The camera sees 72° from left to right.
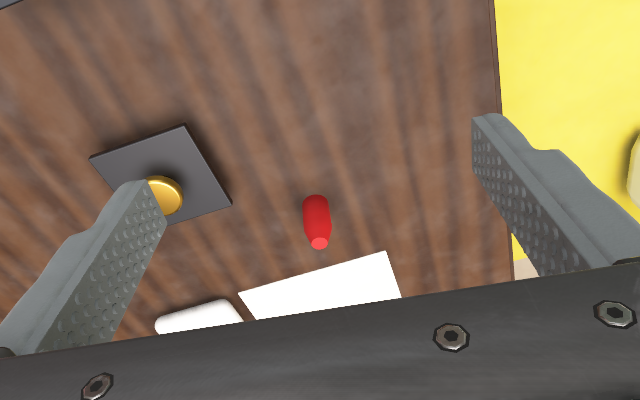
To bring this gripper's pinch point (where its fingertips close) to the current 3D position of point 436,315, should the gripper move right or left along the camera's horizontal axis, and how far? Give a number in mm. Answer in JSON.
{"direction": "right", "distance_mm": 20}

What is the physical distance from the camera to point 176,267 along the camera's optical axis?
0.64 metres

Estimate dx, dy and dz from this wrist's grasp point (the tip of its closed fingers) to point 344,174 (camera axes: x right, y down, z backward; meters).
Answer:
(0.035, -0.024, -0.411)

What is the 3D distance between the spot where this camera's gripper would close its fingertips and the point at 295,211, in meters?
0.44

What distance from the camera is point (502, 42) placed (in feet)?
3.94

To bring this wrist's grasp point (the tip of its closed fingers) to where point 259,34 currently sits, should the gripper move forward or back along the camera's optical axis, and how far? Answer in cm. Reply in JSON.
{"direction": "forward", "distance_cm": 29.5}

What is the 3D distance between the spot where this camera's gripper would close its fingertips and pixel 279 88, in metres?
0.35

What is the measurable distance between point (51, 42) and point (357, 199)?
386mm

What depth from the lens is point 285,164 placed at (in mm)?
547

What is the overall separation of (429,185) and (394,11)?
233 millimetres

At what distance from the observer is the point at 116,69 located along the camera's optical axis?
1.502ft

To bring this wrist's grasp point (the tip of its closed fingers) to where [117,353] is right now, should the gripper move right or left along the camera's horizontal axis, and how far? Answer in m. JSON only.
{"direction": "left", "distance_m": 0.027}

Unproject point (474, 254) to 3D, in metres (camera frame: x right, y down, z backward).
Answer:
(0.238, 0.084, -0.675)

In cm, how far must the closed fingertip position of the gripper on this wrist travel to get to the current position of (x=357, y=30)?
34.5

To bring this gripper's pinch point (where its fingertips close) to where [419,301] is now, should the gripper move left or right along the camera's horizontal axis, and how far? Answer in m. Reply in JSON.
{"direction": "right", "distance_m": 0.018}

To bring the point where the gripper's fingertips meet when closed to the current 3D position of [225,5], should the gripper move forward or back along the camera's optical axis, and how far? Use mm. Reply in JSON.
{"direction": "forward", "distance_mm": 275}

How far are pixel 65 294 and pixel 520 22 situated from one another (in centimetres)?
131.9

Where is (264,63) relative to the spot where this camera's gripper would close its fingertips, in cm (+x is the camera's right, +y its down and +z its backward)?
(-5.5, -13.6, -31.3)

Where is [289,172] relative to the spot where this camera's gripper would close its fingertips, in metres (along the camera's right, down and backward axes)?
(-0.035, -0.026, -0.402)

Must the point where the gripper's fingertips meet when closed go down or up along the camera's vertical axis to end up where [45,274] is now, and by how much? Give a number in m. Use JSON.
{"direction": "down", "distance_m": 0.029}
